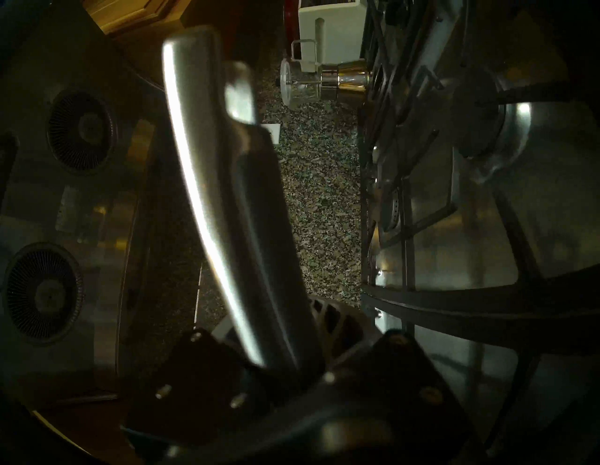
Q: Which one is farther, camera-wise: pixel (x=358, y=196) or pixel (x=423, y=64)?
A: pixel (x=358, y=196)
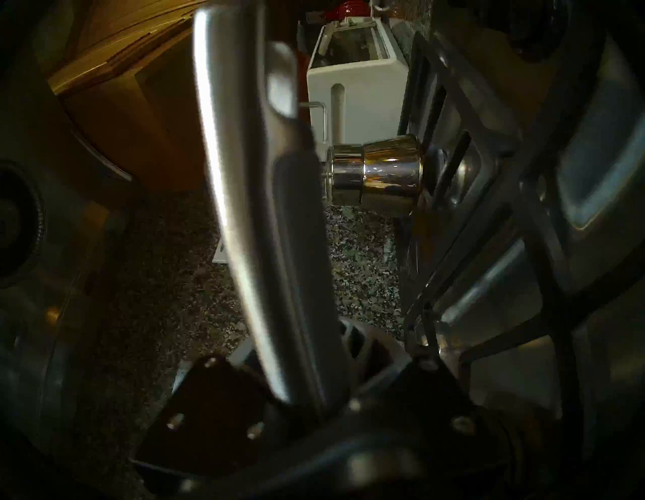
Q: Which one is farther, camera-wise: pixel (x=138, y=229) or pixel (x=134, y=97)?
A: pixel (x=138, y=229)
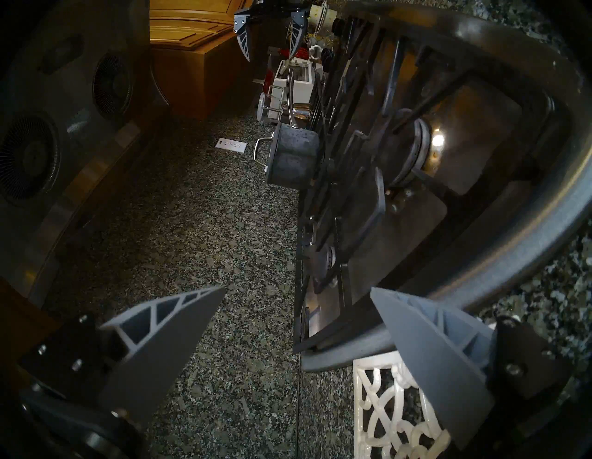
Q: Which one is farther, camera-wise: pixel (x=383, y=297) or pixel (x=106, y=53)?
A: pixel (x=106, y=53)
